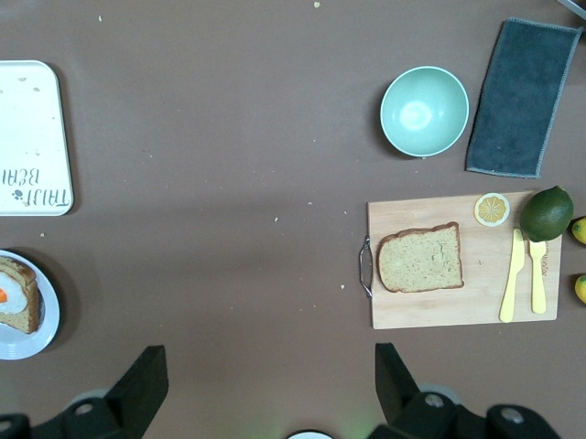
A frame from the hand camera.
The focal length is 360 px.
d(the bread slice seen at <420, 258>, the cutting board seen at <430, 305>) = 9.2 cm
the bread slice seen at <420, 258> distance to camera = 62.0 cm
the cutting board seen at <430, 305> depth (from camera) = 63.5 cm
